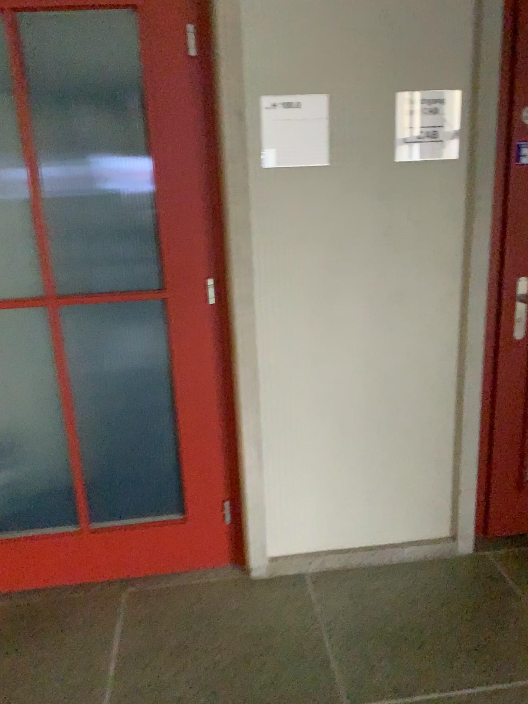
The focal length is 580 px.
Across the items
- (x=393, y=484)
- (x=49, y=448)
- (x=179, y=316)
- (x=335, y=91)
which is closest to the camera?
(x=335, y=91)

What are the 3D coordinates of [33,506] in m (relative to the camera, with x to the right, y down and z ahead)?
(-0.98, 0.69, 2.49)

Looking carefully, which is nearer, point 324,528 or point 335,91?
point 335,91

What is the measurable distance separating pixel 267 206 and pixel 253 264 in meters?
0.19

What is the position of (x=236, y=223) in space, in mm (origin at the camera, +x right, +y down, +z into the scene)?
(-85, -391, 1882)

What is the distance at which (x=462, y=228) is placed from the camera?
6.52 ft

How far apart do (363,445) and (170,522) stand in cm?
78

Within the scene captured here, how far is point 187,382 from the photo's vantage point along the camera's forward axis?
2.08 meters

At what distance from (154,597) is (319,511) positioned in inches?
27.0

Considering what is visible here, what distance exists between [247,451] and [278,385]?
0.26 meters

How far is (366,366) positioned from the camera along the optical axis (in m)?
2.09

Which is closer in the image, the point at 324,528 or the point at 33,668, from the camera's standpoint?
the point at 33,668

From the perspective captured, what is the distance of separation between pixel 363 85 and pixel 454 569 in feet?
5.78

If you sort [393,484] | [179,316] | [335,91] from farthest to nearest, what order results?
[393,484] → [179,316] → [335,91]

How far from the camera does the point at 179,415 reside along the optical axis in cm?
211

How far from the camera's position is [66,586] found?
2227 mm

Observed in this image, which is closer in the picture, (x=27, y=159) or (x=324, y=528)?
(x=27, y=159)

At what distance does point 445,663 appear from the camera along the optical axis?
5.87 feet

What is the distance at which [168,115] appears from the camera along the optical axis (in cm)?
185

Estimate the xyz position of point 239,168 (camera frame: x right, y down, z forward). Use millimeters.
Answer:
(-74, -554, 1834)

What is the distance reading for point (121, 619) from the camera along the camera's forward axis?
2.05 metres

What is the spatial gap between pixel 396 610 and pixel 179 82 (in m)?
1.89

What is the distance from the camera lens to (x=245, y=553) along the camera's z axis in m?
2.24
